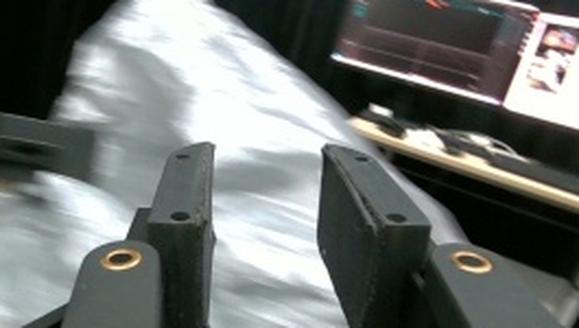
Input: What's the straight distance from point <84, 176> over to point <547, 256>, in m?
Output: Approximately 2.02 m.
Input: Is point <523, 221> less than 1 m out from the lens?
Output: no
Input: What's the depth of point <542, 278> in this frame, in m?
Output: The depth is 1.80 m.
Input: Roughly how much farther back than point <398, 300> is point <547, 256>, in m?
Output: Roughly 1.81 m farther from the camera.
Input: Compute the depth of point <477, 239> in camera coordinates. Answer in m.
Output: Maybe 1.99 m.
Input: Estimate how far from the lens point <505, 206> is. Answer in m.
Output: Its depth is about 1.90 m.
